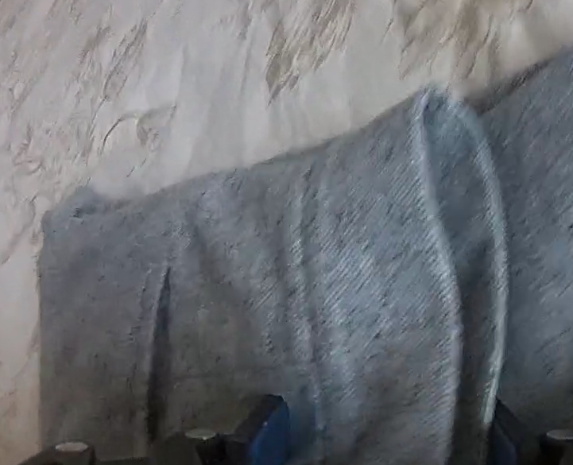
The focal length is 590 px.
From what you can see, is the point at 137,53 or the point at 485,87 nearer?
the point at 485,87

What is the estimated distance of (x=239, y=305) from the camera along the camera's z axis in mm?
159

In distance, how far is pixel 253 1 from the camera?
293 millimetres

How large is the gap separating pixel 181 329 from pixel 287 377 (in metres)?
0.040

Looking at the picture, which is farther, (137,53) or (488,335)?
(137,53)

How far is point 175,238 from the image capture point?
0.180 metres

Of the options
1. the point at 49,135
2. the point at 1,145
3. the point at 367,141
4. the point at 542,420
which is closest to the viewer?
the point at 542,420

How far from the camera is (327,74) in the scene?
0.237 metres

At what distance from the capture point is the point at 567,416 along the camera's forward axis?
0.383 ft

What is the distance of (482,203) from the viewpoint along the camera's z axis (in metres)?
0.135

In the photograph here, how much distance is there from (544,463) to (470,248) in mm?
59

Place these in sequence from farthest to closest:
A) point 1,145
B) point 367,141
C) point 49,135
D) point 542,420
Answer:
point 1,145 → point 49,135 → point 367,141 → point 542,420

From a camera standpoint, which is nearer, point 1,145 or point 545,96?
point 545,96

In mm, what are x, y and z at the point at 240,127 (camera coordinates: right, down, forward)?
(-22, -48, 272)

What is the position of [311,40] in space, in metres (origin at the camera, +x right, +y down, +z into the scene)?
(0.009, -0.083, 0.249)

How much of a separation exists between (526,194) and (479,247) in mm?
18

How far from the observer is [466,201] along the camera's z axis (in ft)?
0.452

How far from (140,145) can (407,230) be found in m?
0.242

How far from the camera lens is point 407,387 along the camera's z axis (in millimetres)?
127

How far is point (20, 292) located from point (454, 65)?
39.3 cm

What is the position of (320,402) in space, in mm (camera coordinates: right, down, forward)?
(8, 41, 139)

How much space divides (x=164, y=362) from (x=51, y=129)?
375mm

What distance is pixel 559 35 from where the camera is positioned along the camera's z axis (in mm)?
163
